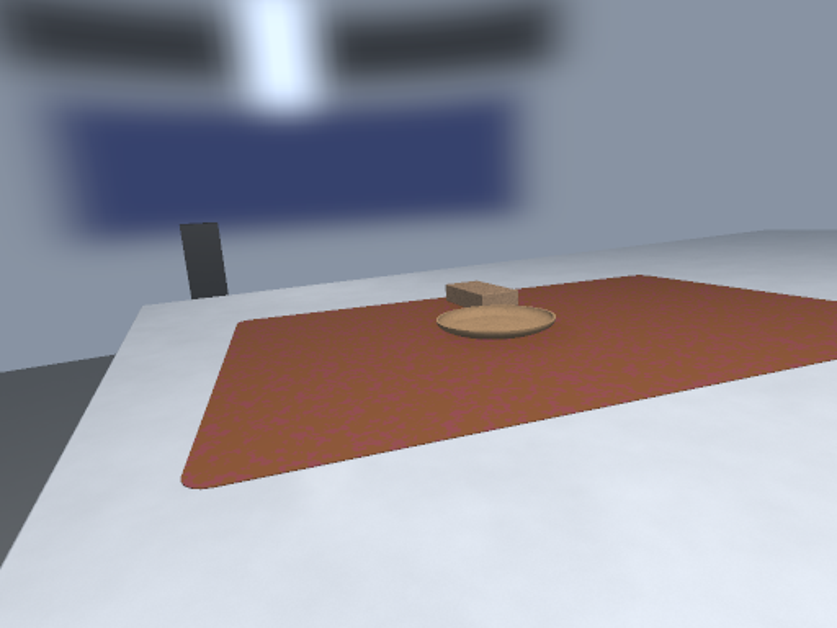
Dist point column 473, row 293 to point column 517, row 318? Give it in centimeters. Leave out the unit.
9
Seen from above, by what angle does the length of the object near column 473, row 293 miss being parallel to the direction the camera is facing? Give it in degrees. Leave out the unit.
20
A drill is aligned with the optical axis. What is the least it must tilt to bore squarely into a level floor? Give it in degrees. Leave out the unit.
78
